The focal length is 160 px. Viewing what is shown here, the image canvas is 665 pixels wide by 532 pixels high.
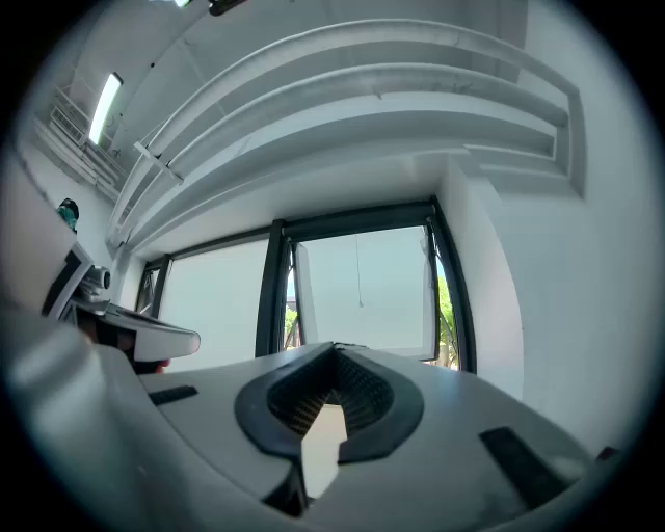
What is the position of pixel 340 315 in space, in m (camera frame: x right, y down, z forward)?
(0.045, 0.320, 0.912)

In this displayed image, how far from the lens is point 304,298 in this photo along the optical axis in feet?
3.192

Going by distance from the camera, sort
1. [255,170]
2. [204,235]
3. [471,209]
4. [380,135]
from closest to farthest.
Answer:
[471,209], [380,135], [255,170], [204,235]

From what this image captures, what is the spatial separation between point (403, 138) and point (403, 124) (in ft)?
0.241

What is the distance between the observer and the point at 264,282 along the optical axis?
0.812 meters

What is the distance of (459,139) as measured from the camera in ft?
1.763

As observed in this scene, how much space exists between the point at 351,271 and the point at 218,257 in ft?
3.647

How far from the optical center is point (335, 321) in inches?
36.09

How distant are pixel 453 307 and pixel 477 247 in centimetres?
26.4

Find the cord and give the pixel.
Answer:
(357,272)

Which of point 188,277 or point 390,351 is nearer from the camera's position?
point 390,351

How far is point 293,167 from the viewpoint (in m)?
0.689

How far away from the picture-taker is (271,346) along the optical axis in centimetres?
68.9

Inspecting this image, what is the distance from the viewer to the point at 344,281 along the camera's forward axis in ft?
3.023

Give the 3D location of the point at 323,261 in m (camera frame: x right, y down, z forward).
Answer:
(-0.056, -0.004, 0.960)

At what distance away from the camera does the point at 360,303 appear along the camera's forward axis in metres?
0.889

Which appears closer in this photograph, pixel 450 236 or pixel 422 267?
pixel 450 236

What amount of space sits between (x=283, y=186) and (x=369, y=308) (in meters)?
0.806
